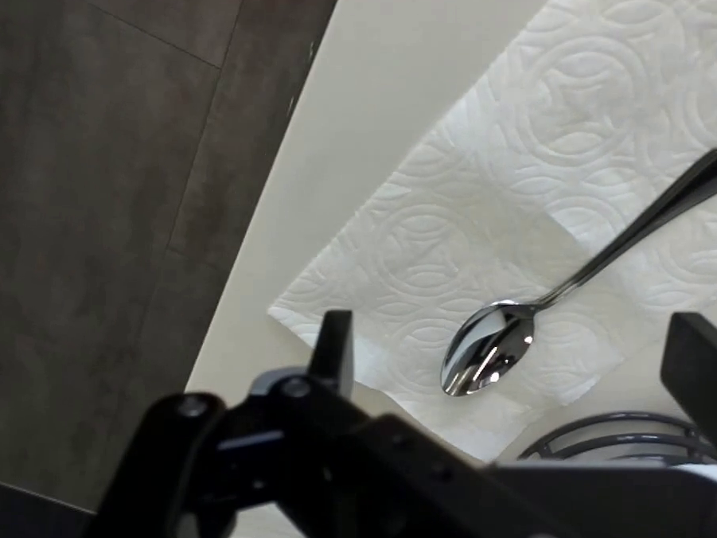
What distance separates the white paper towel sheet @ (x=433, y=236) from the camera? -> 30.0 cm.
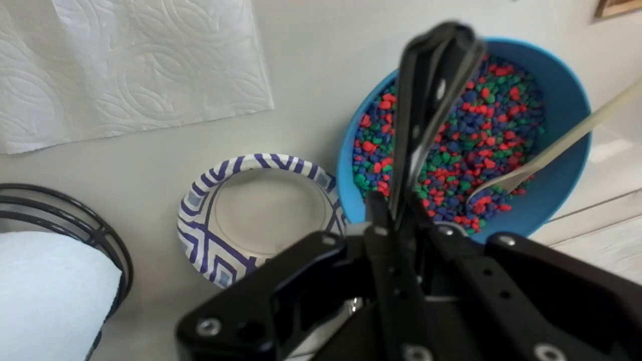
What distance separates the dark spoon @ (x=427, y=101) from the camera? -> 12.7 cm.
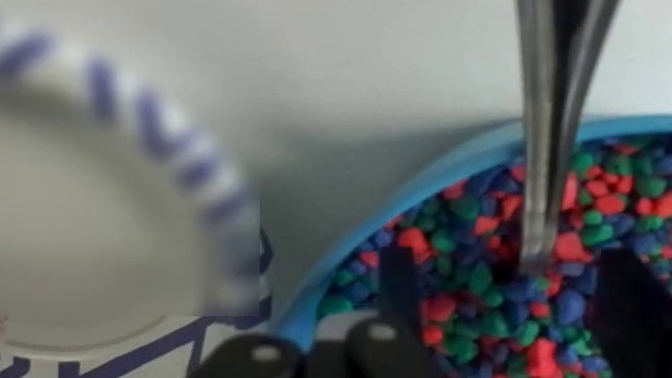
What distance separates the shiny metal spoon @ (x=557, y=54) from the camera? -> 12.2 cm.
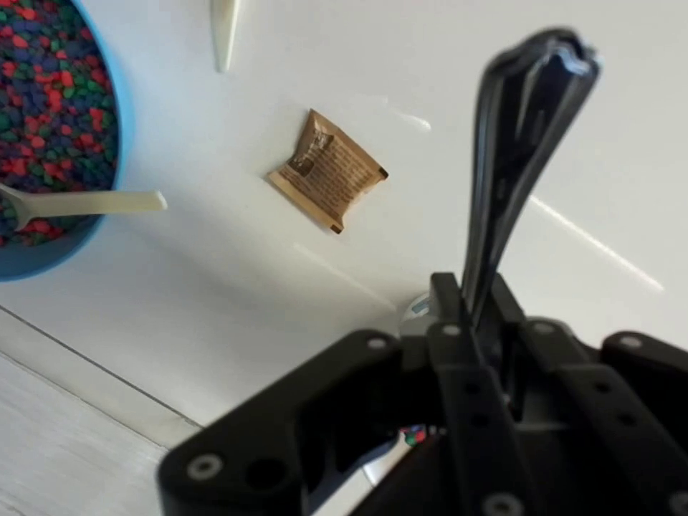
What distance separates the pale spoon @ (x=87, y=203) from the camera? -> 26.4 cm.
